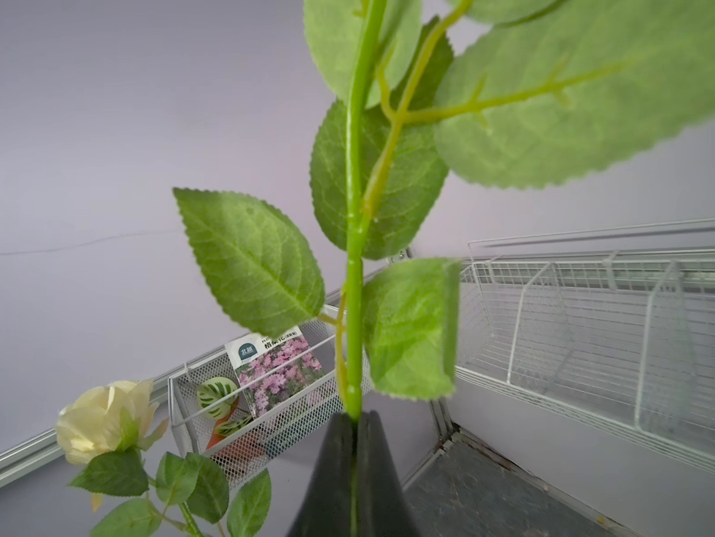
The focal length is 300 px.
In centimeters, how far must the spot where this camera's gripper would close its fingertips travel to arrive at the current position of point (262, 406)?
34.9

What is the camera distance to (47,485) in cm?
37.2

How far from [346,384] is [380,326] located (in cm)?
2.1

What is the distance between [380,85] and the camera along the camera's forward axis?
7.4cm

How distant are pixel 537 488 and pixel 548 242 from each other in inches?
16.20

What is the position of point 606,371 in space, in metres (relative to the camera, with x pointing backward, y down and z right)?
(-0.424, 0.130, 0.339)

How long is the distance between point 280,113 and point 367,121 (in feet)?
1.756

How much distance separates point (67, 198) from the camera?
0.383 meters

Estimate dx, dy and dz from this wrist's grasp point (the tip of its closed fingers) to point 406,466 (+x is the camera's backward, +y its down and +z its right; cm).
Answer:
(-56.0, 34.6, 10.7)

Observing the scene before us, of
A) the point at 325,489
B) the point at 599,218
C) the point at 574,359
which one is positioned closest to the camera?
the point at 325,489

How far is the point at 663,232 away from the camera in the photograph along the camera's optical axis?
1.026ft

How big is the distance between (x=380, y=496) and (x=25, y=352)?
20.40 inches

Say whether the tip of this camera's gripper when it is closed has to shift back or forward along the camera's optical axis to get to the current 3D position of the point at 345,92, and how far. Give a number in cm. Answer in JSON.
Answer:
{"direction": "back", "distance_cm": 1.9}

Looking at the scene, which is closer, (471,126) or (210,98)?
(471,126)

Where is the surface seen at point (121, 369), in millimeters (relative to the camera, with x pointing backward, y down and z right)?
(-413, 132, -332)

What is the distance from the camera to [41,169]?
36.9cm

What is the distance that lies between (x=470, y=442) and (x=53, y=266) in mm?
782

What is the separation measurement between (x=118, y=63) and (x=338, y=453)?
571 millimetres

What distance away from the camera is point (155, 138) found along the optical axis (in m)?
0.436

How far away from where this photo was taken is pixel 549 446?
52.4 cm

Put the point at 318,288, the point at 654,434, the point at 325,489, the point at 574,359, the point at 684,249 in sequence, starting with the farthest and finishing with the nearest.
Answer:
the point at 574,359
the point at 684,249
the point at 654,434
the point at 318,288
the point at 325,489

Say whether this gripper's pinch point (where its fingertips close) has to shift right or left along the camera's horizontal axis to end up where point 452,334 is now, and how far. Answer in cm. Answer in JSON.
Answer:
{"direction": "right", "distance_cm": 2.7}

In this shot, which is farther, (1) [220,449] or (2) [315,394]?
(2) [315,394]

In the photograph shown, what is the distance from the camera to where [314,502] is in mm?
62

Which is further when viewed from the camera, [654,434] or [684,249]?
[684,249]

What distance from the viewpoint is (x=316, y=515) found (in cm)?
6.0

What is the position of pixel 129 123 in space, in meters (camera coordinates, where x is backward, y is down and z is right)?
(-0.419, -0.196, -0.331)
